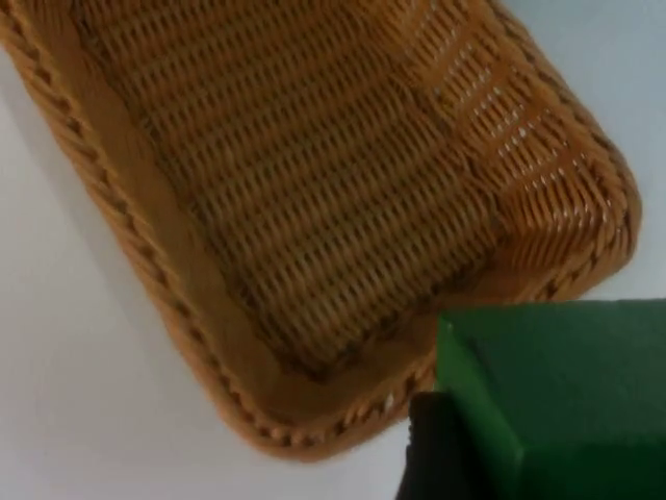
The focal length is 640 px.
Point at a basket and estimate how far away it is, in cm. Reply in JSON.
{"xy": [315, 174], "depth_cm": 31.5}
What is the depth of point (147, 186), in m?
0.28
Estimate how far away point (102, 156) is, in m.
0.25
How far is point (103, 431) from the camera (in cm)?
28.1
